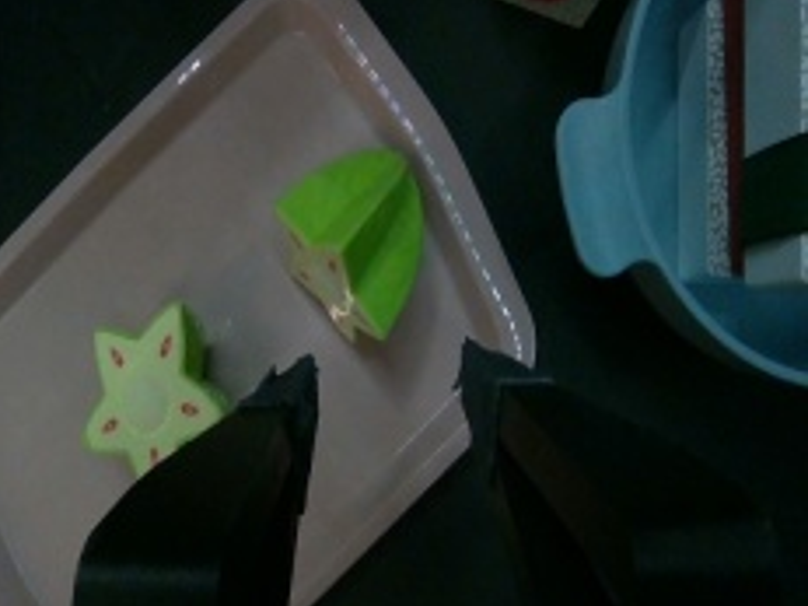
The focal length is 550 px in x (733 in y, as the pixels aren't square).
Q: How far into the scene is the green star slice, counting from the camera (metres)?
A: About 0.174 meters
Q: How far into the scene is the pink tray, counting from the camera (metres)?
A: About 0.203 meters
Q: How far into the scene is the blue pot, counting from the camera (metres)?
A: About 0.153 meters
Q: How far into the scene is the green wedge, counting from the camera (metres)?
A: About 0.168 meters
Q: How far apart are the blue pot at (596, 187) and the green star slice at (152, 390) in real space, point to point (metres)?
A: About 0.141 meters
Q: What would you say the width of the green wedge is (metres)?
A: About 0.047 meters
